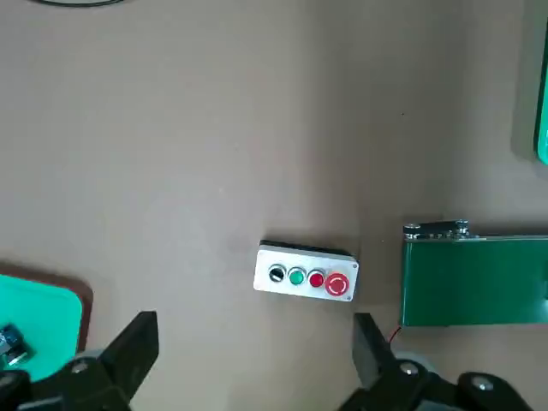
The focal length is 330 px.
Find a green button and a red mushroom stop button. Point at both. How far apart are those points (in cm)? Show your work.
Green button: at (295, 277), depth ~ 54.7 cm
Red mushroom stop button: at (337, 284), depth ~ 54.0 cm
Gap in the image plane ~ 6.8 cm
Depth gap = 54.7 - 54.0 = 0.7 cm
Straight-line distance = sqrt(gap in the image plane**2 + depth gap**2) = sqrt(6.8**2 + 0.7**2) = 6.8 cm
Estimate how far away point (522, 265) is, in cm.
56.1
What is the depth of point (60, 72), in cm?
56.7
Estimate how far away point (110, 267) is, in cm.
62.1
